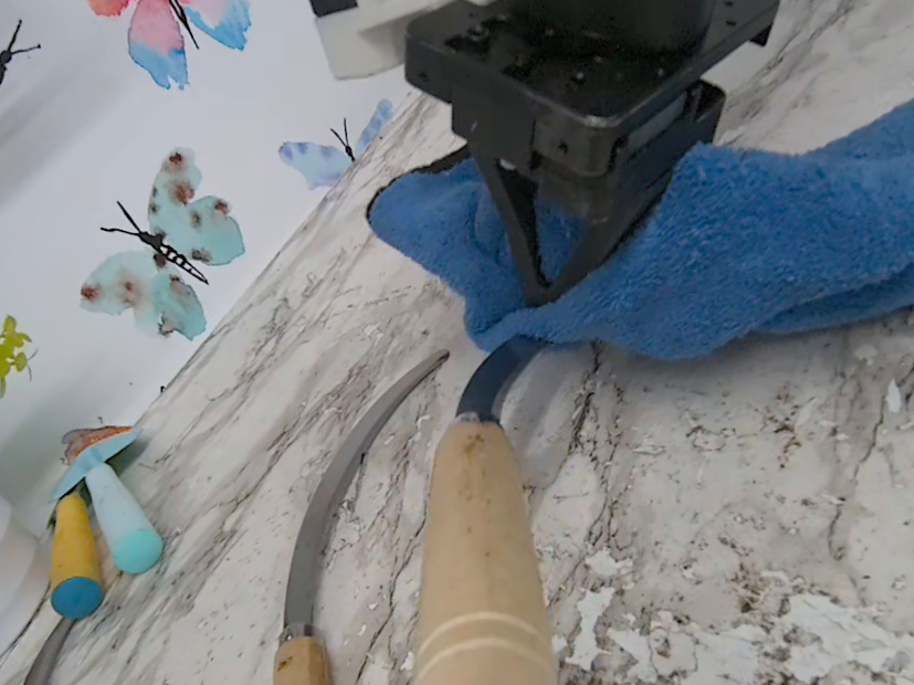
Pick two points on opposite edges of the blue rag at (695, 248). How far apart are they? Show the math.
Actual size ≈ 5.8 cm
Opposite edges: (683, 159), (709, 351)
Apparent size = sqrt((709 - 683)^2 + (351 - 159)^2) = 194 px
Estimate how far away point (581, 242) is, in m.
0.221
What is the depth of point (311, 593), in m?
0.310
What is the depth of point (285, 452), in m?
0.413
